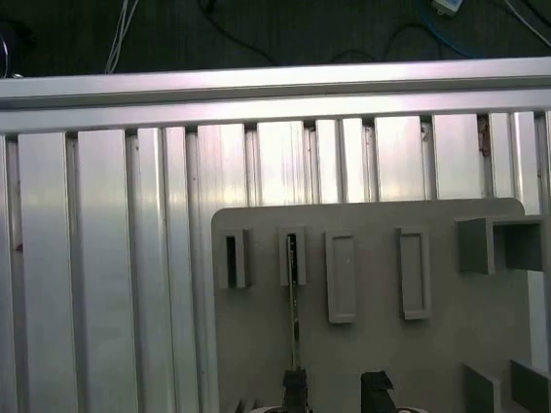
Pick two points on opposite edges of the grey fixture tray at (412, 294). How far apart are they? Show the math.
Physical size ≈ 20.5 cm
Opposite edges: (217, 340), (529, 327)
Size in the image = √((529 − 217)² + (340 − 327)²) = 312 px
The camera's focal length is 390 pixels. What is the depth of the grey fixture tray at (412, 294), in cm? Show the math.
Depth = focal length × physical size / size in the image = 390 × 20.5 / 312 = 25.6 cm
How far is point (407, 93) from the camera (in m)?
0.265
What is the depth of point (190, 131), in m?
0.265
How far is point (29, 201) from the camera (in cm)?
25.6
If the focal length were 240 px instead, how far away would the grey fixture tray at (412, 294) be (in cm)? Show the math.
Depth = focal length × physical size / size in the image = 240 × 20.5 / 312 = 15.8 cm
